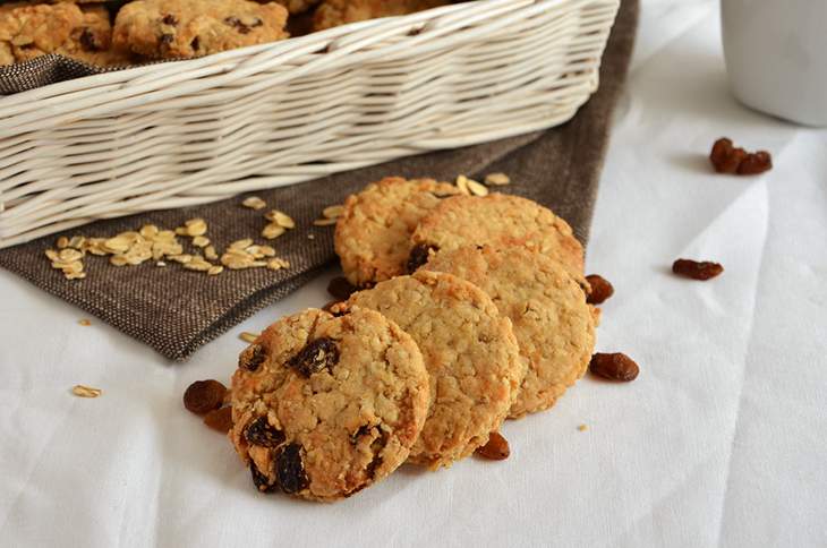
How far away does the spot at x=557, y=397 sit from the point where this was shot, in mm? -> 502 mm.
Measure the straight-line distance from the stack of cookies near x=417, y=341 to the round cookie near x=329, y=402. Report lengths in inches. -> 1.5 in.
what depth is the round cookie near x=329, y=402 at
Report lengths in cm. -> 46.6 cm.
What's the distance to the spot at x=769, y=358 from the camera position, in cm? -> 53.4 cm.
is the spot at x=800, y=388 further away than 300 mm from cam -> Yes.
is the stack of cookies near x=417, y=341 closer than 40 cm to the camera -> No.
